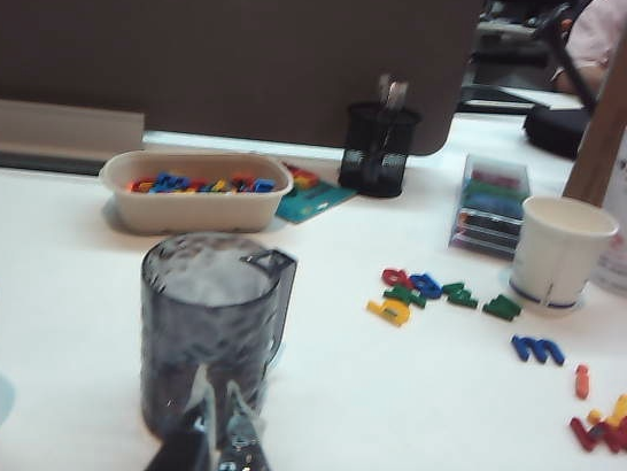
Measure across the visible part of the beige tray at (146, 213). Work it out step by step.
Actual size ≈ 16.6 cm
Edge pixels: (111, 191), (288, 191)
Apparent size = 288 - 111 = 177 px
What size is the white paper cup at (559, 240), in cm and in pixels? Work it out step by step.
Actual size ≈ 9.7 cm
Edge pixels: (535, 302), (576, 200)
Apparent size = sqrt((576 - 535)^2 + (302 - 200)^2) = 110 px
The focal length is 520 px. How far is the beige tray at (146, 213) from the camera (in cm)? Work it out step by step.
Depth = focal length * actual size / apparent size = 520 * 16.6 / 177 = 48.8 cm
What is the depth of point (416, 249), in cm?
52.8
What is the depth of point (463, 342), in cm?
40.0
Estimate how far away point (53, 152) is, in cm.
67.2
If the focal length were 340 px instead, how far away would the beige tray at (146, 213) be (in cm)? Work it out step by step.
Depth = focal length * actual size / apparent size = 340 * 16.6 / 177 = 31.9 cm
